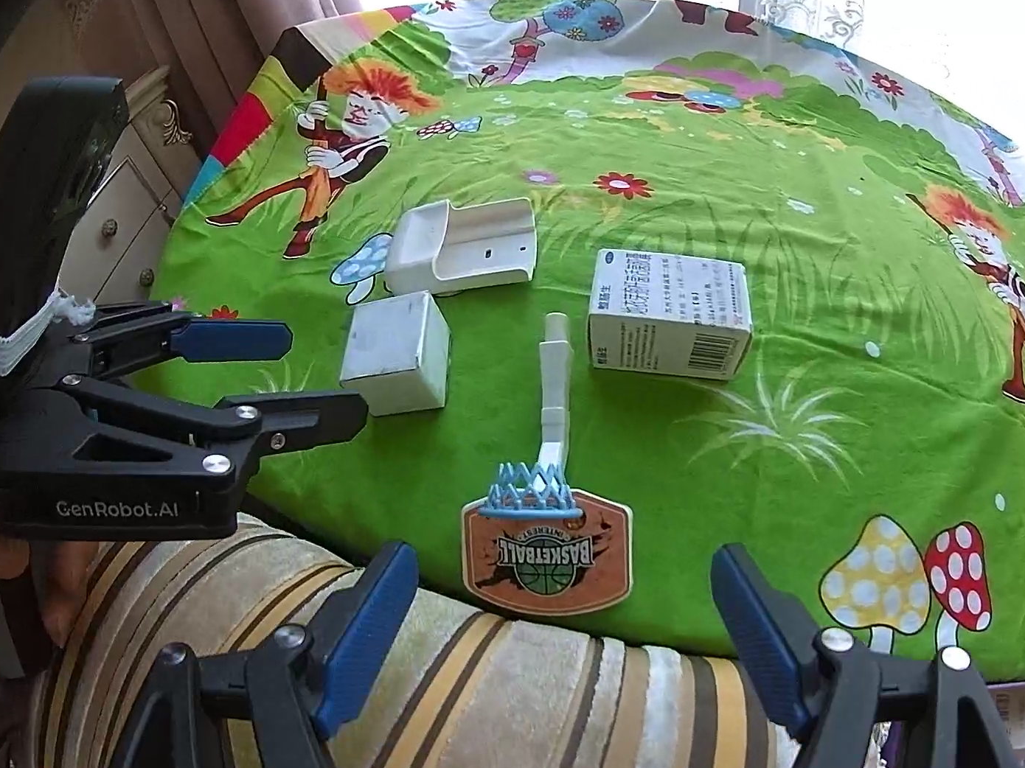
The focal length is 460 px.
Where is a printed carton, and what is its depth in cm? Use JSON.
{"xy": [669, 318], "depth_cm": 17.4}
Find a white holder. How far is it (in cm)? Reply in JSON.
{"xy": [463, 252], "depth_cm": 25.2}
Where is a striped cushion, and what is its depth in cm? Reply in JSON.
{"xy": [500, 746], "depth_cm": 9.8}
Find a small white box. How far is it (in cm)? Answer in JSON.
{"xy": [397, 355], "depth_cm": 18.1}
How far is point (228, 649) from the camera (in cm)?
10.4
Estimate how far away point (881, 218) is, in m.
0.259
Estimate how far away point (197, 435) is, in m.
0.087
